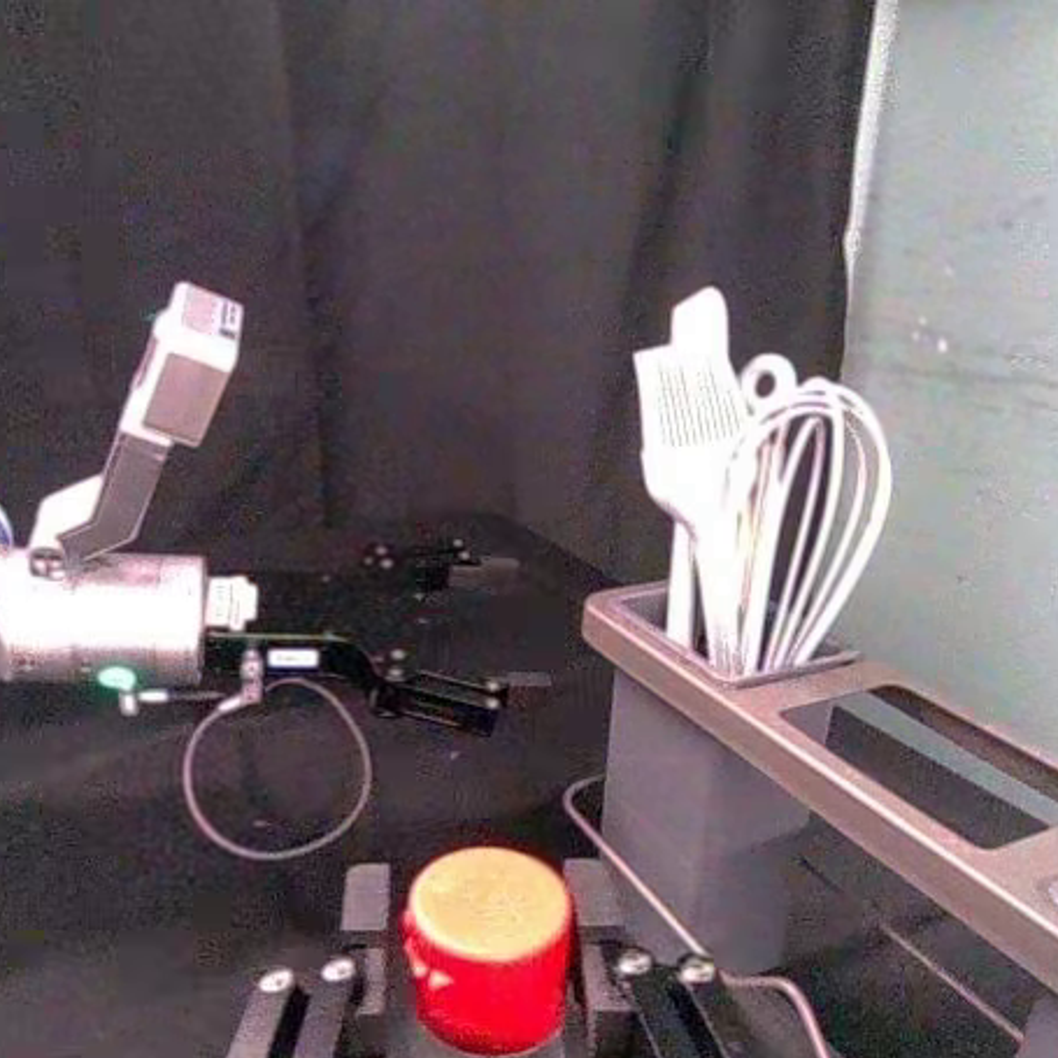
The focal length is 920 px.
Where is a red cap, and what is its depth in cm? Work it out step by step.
Pixel: (487, 924)
Edges: (487, 849), (487, 1054)
Apparent size = 1054 − 849 = 205 px
Physical size ≈ 3.0 cm
Distance from the camera = focal length × physical size / apparent size = 920 × 3.0 / 205 = 13.5 cm
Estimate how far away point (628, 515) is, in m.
0.937
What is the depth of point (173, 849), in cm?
43.5
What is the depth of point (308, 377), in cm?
80.5
